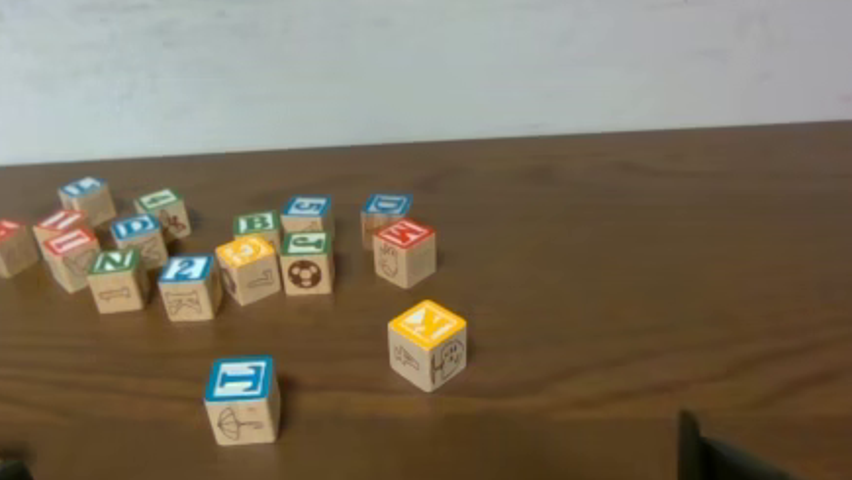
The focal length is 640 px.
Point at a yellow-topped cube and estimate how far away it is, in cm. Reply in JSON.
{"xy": [426, 343], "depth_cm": 31.7}
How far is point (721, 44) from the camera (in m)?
0.54
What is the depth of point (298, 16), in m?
0.55
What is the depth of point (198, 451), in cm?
31.2
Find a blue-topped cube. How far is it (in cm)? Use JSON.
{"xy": [239, 398], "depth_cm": 29.7}
